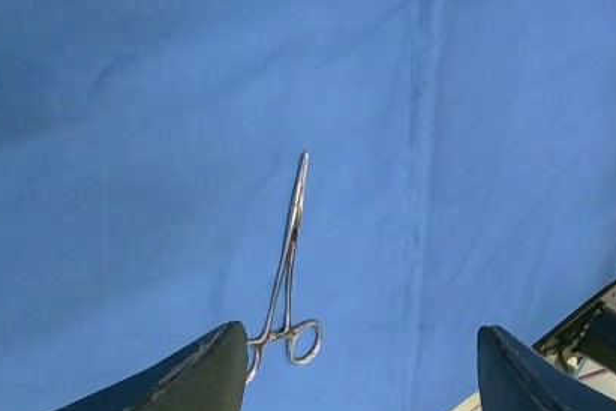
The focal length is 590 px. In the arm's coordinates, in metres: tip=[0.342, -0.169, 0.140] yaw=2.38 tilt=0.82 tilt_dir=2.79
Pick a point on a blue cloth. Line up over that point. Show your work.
Blue cloth: pixel (501, 77)
Going straight down, the gripper lands at: (150, 182)
Offset right in the image ≈ 0.218 m
Offset up in the image ≈ -0.002 m
Image right, in the arm's axes = (cos(yaw), sin(yaw)) = (cos(2.38), sin(2.38)) = (-0.724, 0.690)
Image up, in the arm's axes = (-sin(yaw), cos(yaw)) = (-0.690, -0.724)
Move = offset right × image right + offset up × image up = 0.218 × (-0.724, 0.690) + (-0.002) × (-0.690, -0.724) = (-0.156, 0.152) m
Target = tip + move = (0.342, -0.169) + (-0.156, 0.152) = (0.186, -0.017) m
Distance to move = √((-0.156)² + 0.152²) = 0.218 m
Lined up before moving (within 0.02 m)? 0.218 ≥ 0.02, so no
